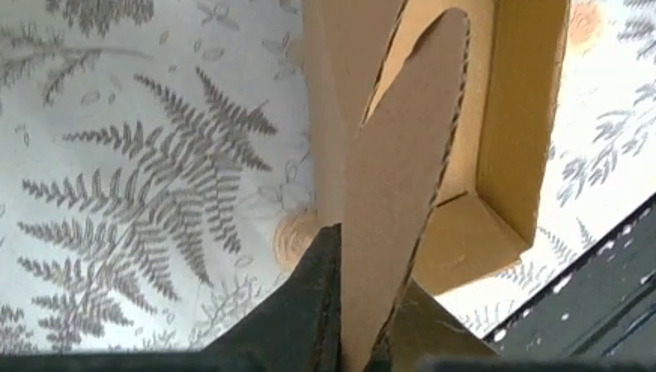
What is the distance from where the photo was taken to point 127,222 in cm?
32.2

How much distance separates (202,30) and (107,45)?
43mm

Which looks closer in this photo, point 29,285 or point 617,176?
point 29,285

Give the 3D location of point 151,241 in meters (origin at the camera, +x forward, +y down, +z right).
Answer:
(0.326, 0.027, -0.087)

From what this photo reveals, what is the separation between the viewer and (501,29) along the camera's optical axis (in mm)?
266

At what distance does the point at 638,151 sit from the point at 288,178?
0.209 m

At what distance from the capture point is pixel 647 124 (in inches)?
14.51

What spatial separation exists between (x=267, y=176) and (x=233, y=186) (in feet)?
0.056

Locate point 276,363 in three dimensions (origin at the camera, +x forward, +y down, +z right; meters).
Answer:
(0.073, 0.020, -0.006)

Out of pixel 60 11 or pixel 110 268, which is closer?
pixel 60 11

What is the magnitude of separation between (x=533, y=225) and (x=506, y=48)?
0.088 m

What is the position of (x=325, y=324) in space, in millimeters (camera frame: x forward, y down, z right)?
(88, 18, 0)

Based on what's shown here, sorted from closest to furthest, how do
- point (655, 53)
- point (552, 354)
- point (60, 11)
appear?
point (60, 11) → point (655, 53) → point (552, 354)

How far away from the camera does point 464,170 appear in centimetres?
33.0

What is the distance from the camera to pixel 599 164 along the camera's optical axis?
1.208ft

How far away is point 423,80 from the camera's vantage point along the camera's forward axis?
0.091 m

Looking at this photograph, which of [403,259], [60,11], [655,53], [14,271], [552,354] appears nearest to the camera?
[403,259]

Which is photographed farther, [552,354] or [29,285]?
[552,354]

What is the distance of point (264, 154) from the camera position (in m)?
0.327

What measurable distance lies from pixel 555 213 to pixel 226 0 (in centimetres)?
21.8

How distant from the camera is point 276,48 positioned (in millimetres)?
316

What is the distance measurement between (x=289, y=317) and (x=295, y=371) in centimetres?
2.0

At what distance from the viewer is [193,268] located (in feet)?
1.096
